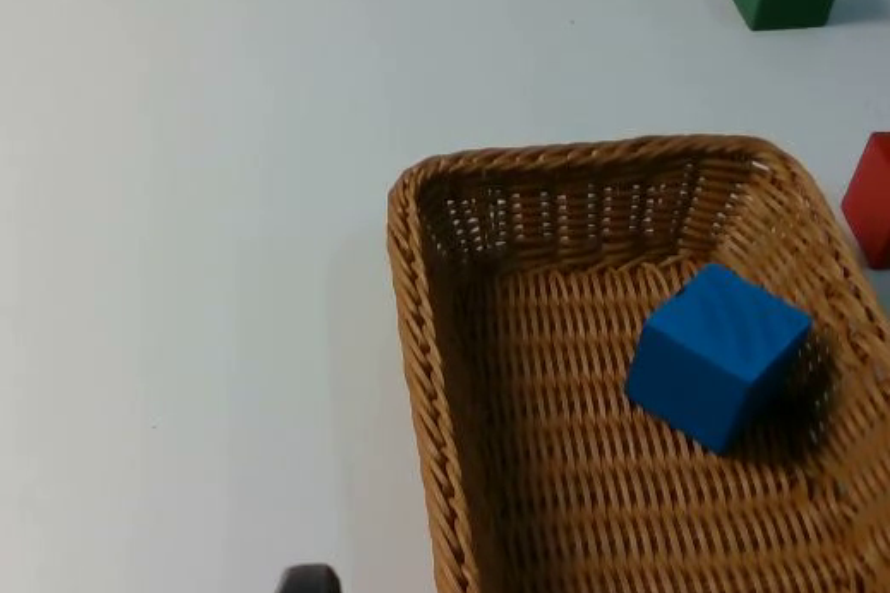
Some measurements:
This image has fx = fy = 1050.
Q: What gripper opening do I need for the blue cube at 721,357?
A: ~65 mm
